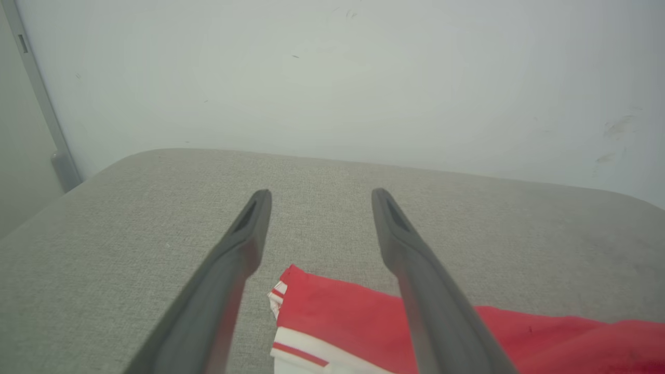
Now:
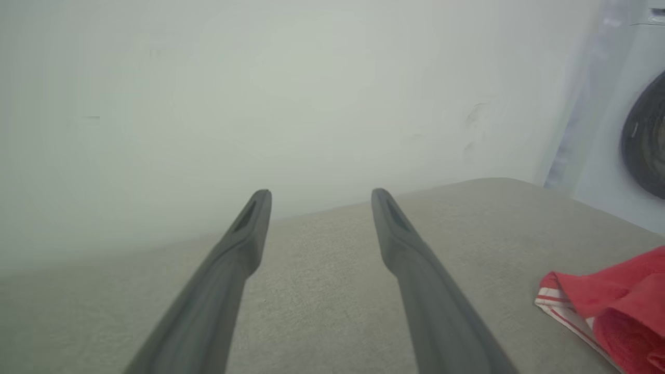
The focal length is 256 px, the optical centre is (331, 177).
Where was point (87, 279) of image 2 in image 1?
[286, 161]
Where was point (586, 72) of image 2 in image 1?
out of view
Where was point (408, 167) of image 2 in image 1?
[529, 157]
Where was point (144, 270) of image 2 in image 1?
[321, 166]
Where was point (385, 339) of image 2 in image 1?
[497, 250]
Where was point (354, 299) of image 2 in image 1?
[475, 223]
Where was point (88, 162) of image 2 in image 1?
[283, 87]
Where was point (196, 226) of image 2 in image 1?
[335, 155]
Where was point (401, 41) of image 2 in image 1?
[566, 31]
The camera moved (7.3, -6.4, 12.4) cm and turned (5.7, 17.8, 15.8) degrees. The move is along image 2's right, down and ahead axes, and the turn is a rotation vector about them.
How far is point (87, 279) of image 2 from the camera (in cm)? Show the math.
Match in image 1: (286, 161)
Lens distortion: too large to triangulate
Depth by eye ≈ 28.4 cm
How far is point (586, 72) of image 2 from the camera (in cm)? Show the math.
Match in image 1: out of view, so can't triangulate
Depth by eye ≈ 84.9 cm
